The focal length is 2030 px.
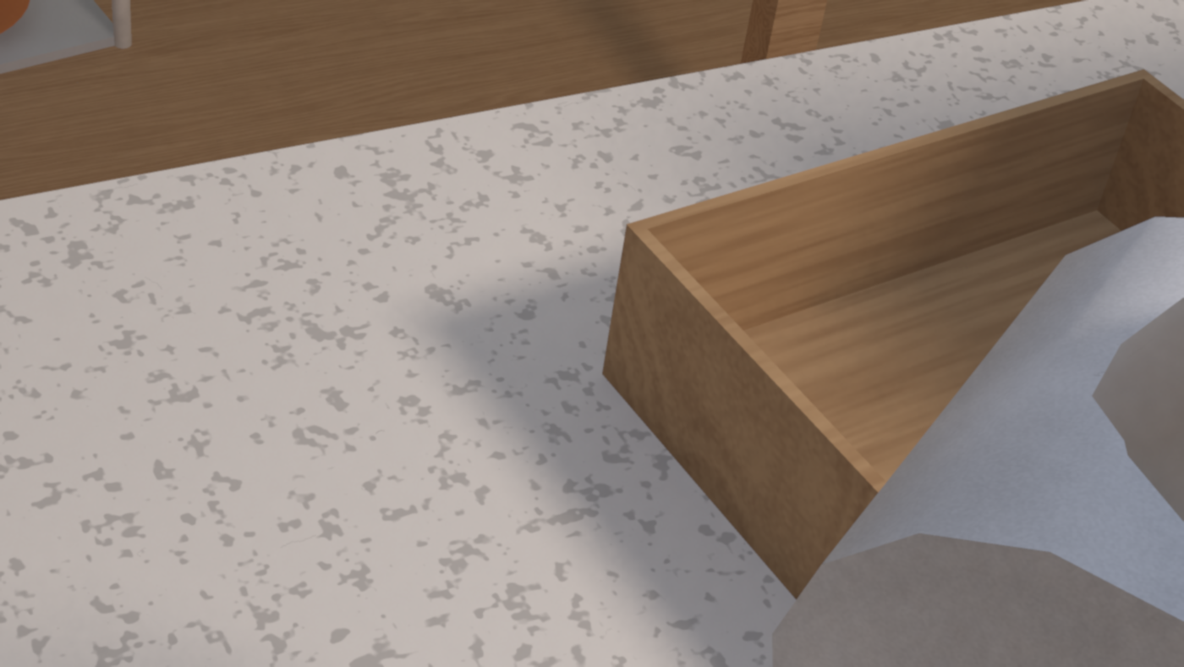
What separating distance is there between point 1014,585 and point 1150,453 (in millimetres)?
30

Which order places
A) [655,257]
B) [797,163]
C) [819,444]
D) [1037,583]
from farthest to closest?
[797,163]
[655,257]
[819,444]
[1037,583]

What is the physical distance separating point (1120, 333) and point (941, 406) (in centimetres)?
29.5

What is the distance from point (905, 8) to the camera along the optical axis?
102.31 inches

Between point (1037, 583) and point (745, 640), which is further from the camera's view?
point (745, 640)

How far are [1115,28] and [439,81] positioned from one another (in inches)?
62.60

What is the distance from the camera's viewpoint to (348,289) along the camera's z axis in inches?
25.37

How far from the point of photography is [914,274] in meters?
0.680

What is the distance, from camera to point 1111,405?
12.50 inches

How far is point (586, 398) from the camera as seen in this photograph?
0.620m

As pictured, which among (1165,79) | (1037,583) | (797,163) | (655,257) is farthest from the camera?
(1165,79)

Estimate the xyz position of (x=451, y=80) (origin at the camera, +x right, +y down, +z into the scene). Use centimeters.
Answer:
(-16.3, -29.3, 235.8)

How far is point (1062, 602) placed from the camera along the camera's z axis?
0.965ft

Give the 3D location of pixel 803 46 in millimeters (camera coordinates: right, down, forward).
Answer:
(222, -300, 2129)

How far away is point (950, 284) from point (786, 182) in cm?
9.2

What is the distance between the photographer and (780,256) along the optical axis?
634 mm

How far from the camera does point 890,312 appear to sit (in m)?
0.663

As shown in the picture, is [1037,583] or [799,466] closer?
[1037,583]

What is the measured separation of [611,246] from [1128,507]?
388 mm

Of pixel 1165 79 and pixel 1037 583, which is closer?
pixel 1037 583

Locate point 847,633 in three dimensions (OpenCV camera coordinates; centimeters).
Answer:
(4.1, 4.8, 32.3)

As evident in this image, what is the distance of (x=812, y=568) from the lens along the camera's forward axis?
55.6 cm

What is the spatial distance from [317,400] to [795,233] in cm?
15.6
